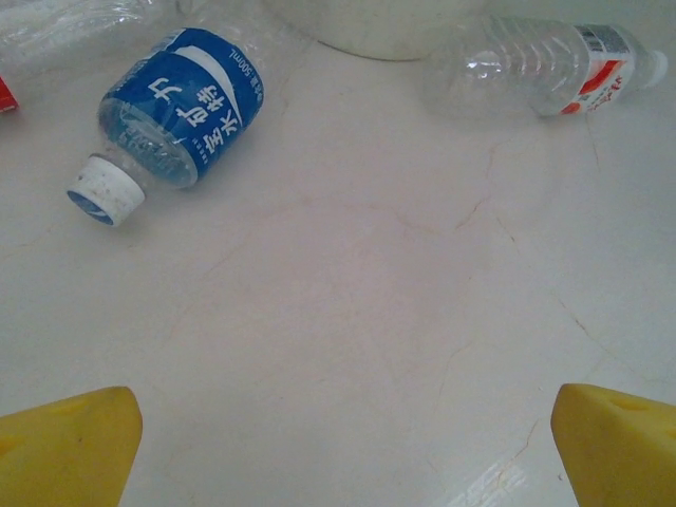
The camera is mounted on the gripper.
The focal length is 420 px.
If the camera image is displayed rotated a half-turn, which side, left or right, would the blue-labelled bottle at column 180, row 106 be on relative to the red-and-white label at column 604, row 76?
right

Which side of the red-and-white label at column 604, row 76 is the midpoint between the blue-labelled bottle at column 180, row 106 and the red-and-white label at column 604, row 76, left or right?
left

In 'the red-and-white label at column 604, row 76 is ___ the camera than the blue-labelled bottle at column 180, row 106', which phrase, closer to or farther from, would make the sentence right?
farther from

